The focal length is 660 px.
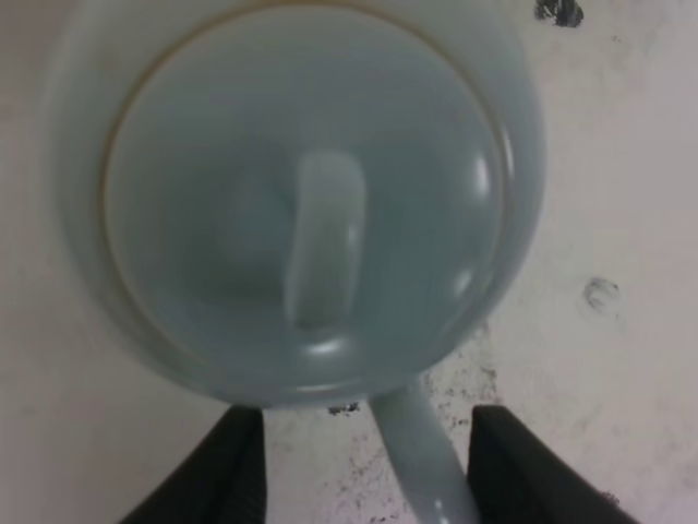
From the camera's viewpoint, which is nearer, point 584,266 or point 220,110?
point 220,110

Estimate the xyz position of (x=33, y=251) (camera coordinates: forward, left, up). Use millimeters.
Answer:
(151, 71, 2)

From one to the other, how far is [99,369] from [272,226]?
6.2cm

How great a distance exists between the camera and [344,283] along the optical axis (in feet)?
0.47

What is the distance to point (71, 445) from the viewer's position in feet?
0.56

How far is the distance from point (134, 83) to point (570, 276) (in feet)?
0.38

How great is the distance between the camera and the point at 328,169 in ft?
0.45

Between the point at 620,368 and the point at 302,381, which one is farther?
the point at 620,368

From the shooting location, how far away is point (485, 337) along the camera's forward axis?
17.7cm

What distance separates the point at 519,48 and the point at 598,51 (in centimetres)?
1.9

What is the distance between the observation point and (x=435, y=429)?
18.5cm

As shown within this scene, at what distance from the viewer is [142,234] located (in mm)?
138

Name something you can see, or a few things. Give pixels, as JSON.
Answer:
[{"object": "handle", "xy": [424, 469]}]

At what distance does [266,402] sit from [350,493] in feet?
0.15

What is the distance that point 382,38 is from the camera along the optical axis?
0.432 feet

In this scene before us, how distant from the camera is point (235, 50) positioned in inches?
5.03

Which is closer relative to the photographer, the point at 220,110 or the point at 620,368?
the point at 220,110

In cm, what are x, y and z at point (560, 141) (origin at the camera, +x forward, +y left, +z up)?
(15.9, -5.0, 2.8)
